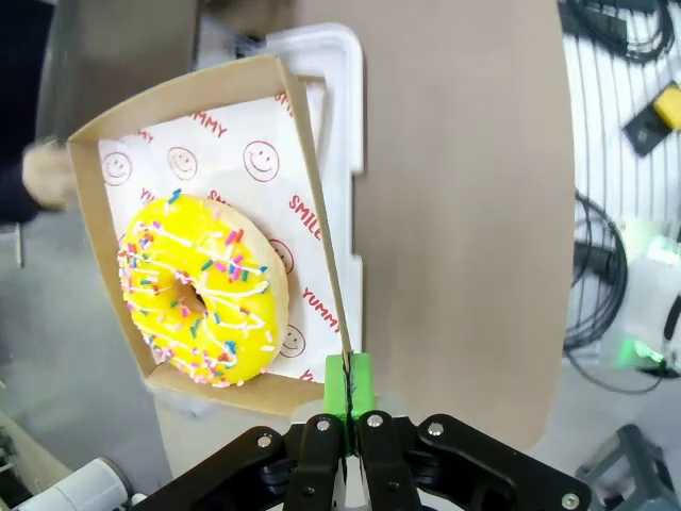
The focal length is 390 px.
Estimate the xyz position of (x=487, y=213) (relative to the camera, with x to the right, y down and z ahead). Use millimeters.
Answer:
(170, -55, 418)

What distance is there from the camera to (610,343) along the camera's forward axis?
1.619 feet

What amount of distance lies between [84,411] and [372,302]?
2849 millimetres

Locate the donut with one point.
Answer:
(203, 289)

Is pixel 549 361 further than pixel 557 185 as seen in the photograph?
Yes

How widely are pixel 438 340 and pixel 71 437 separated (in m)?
3.384

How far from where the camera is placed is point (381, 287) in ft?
1.544

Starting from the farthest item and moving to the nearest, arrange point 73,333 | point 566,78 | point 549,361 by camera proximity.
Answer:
point 73,333, point 549,361, point 566,78

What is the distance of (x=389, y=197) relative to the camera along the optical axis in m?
0.451

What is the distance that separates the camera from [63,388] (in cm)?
234.1

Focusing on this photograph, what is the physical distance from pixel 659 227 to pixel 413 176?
411mm

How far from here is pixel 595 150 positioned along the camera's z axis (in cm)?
48.1

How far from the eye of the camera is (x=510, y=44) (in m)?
0.375

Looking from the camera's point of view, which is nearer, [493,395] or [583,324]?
[493,395]

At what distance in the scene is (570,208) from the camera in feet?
1.261

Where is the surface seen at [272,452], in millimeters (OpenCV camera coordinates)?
(-17, 50, 92)

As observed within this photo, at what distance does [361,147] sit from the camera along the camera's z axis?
42.7 cm

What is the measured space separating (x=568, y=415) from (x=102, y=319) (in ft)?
8.016
